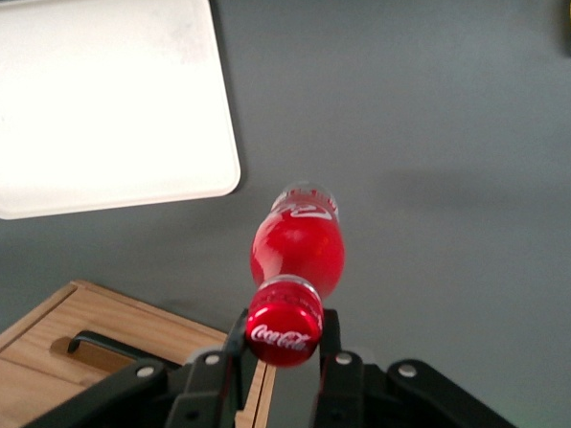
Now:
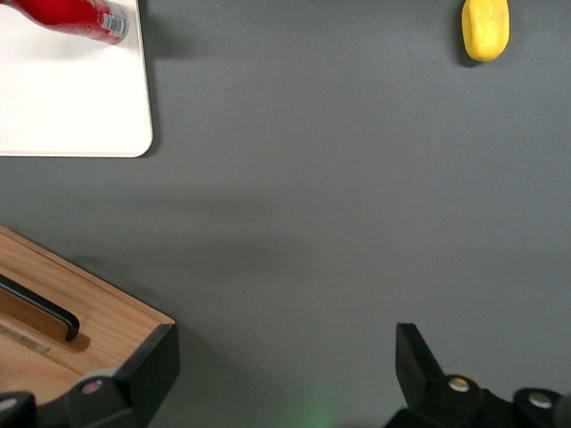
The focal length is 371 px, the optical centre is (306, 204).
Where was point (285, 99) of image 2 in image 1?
[381, 115]
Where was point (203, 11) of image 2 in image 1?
[287, 32]
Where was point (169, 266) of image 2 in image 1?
hidden
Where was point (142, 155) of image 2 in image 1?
[232, 192]
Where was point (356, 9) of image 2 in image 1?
[454, 10]
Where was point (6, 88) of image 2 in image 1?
[77, 140]
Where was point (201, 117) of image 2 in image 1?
[291, 144]
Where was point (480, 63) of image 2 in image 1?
out of view
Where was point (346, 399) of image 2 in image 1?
hidden
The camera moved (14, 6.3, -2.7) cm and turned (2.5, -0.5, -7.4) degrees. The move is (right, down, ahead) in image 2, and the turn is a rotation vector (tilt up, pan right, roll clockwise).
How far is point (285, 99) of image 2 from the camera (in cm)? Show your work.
In image 1: (381, 115)
Lens distortion: small
With the camera's turn undone = (381, 115) rotated by (-2.5, 0.5, 7.4) degrees = (393, 142)
Parallax in x = 393 - 285 = 108 px
Pixels from centre = 393 - 306 = 87 px
Depth = (focal length × move right - pixels from centre × move ahead) / parallax = (371 × 14 - 87 × (-2.7)) / 108 = (5194 - (-234.9)) / 108 = 5428.9 / 108 = 50.3 cm
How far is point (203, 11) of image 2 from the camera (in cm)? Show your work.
In image 1: (287, 32)
Lens distortion: small
With the camera's turn undone = (287, 32) rotated by (-2.5, 0.5, 7.4) degrees = (311, 50)
Parallax in x = 311 - 203 = 108 px
Pixels from centre = 311 - 306 = 5 px
Depth = (focal length × move right - pixels from centre × move ahead) / parallax = (371 × 14 - 5 × (-2.7)) / 108 = (5194 - (-13.5)) / 108 = 5207.5 / 108 = 48.2 cm
